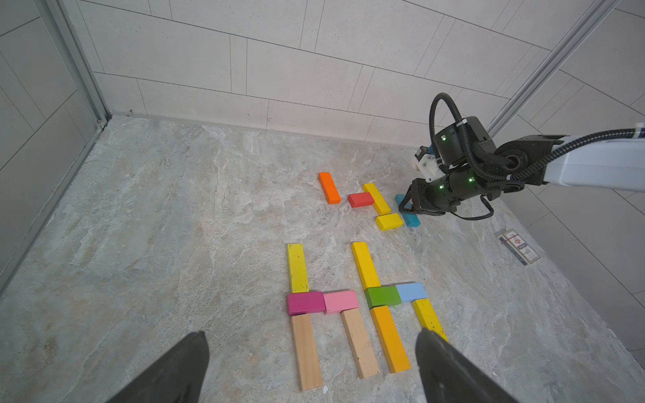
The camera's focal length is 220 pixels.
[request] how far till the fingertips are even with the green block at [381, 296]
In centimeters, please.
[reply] Around 22.9 centimetres forward.
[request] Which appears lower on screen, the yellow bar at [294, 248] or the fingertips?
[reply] The fingertips are lower in the photo.
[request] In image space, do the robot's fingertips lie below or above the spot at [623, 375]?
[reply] In the picture, the robot's fingertips are above the spot at [623, 375].
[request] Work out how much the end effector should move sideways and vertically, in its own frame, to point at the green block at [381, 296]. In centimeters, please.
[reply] The in-plane displacement from the gripper axis to the green block at [381, 296] amounts to 12.1 centimetres right and 21.7 centimetres down.
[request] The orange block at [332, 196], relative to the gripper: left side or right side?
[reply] Going by the photo, right.
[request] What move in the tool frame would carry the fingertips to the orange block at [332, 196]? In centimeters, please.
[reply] It's 4.4 centimetres right, 11.7 centimetres down and 41.0 centimetres forward.
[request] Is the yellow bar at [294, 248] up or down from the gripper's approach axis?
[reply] To aim directly at the yellow bar at [294, 248], the end effector must shift, in its own frame, down.
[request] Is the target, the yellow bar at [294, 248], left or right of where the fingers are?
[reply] Left!
